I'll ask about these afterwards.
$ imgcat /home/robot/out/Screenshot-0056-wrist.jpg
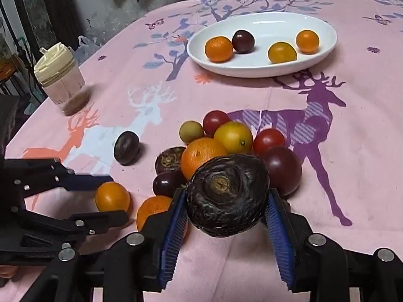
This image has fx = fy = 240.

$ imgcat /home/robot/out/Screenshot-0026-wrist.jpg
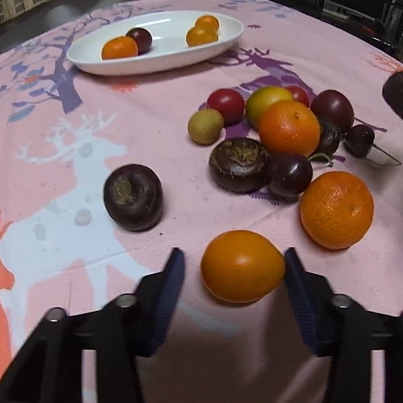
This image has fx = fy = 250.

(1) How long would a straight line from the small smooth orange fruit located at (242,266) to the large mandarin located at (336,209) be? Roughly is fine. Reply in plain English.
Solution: ~6 cm
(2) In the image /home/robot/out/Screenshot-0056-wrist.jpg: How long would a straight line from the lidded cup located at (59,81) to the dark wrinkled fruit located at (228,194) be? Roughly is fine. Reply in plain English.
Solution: I get 38 cm.
